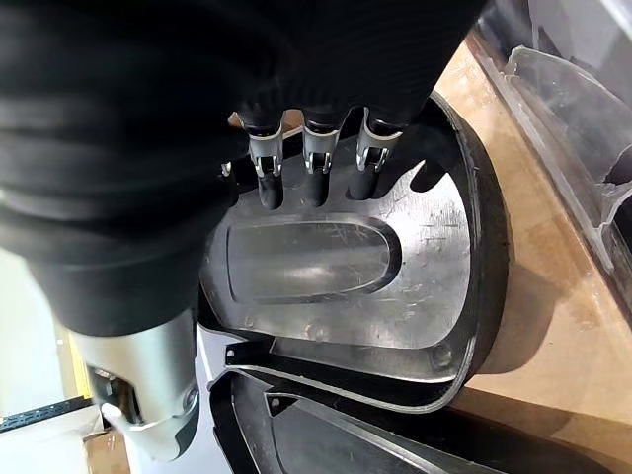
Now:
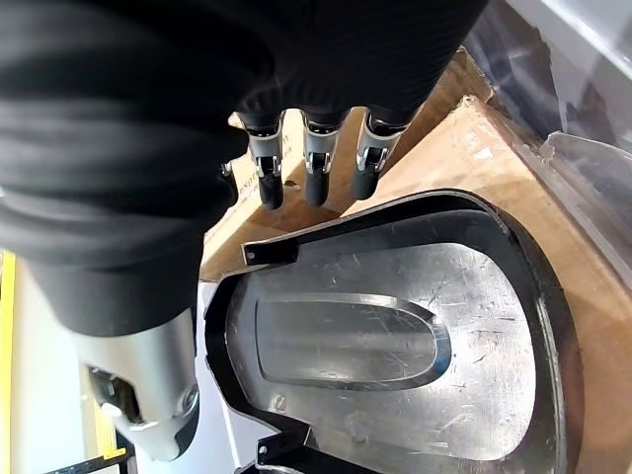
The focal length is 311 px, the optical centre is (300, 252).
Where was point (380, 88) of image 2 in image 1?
on the gripper
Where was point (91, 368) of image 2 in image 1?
on the gripper
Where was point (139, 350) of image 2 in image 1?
on the gripper
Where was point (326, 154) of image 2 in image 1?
on the gripper
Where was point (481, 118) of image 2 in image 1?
hidden
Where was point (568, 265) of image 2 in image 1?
[509, 171]
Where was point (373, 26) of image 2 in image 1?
on the gripper
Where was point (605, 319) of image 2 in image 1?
[536, 218]
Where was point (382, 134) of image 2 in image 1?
on the gripper
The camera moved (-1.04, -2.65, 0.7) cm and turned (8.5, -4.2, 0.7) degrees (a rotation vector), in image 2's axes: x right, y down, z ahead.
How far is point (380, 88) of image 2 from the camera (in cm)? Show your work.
Match in image 1: it moves with the camera, so can't triangulate
Depth by eye ≈ 7.9 cm
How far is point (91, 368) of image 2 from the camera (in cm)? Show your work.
Match in image 1: it moves with the camera, so can't triangulate
Depth by eye ≈ 6.8 cm
